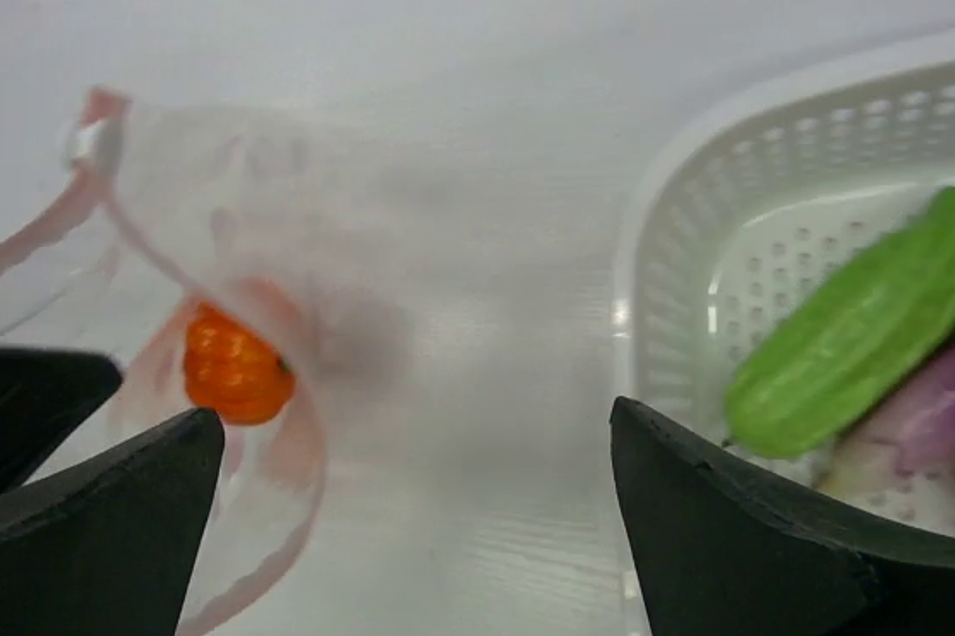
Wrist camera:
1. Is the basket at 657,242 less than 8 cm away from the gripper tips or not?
no
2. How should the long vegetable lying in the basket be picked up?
Gently, gripping across its middle.
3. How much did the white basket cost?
Can't tell from the photo.
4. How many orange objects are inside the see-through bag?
There is one orange object in the bag.
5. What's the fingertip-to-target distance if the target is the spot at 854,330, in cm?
19.9 cm
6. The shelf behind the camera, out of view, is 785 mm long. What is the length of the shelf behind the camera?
The shelf is 785 mm long.
